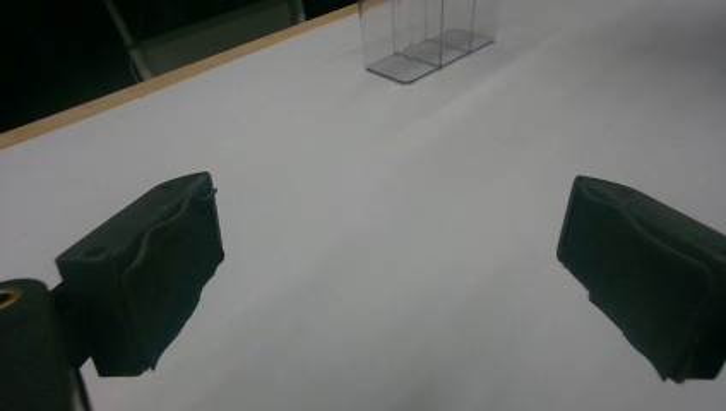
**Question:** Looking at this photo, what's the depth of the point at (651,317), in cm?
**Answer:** 6.9

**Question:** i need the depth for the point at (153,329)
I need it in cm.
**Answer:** 6.9

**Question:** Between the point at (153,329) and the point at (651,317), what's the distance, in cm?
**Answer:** 9.3

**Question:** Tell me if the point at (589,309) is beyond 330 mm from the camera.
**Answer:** No.

